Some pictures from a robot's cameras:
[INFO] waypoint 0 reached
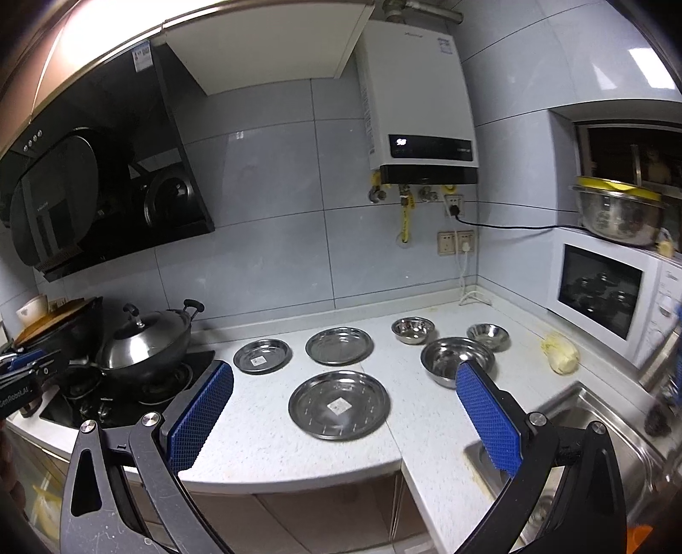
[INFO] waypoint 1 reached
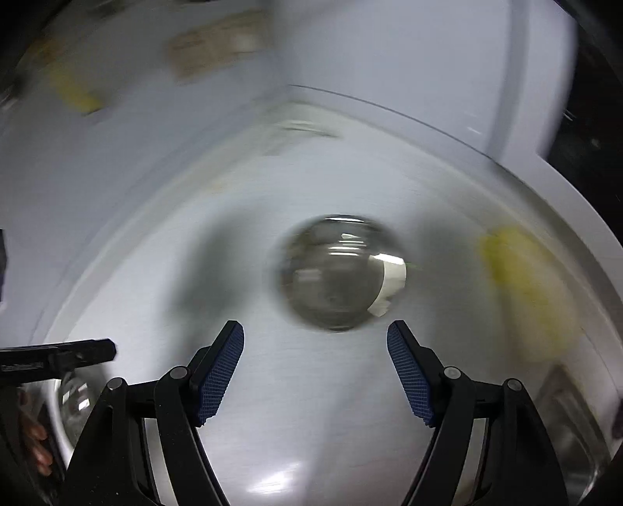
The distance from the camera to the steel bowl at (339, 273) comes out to 26.7 centimetres.
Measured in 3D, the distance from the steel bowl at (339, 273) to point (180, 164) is 35.4 centimetres.
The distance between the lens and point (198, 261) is 32.3 centimetres.
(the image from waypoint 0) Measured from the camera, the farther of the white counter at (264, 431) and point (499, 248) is point (499, 248).
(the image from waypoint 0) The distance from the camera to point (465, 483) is 29.9 centimetres.
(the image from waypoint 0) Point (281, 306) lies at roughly 84.9 centimetres from the camera.
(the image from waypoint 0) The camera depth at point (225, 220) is 73.1 centimetres.
